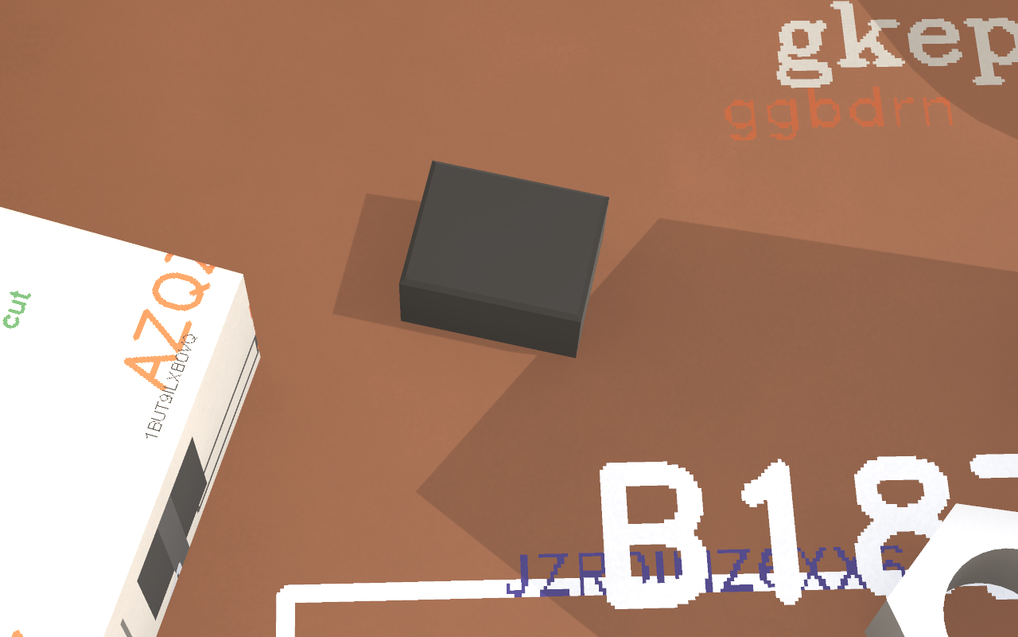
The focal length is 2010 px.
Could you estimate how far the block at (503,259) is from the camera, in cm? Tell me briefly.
I'd say 37.2 cm.
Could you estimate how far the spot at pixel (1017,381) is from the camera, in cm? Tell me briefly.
I'd say 38.4 cm.
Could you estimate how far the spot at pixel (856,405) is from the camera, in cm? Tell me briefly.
I'd say 38.1 cm.
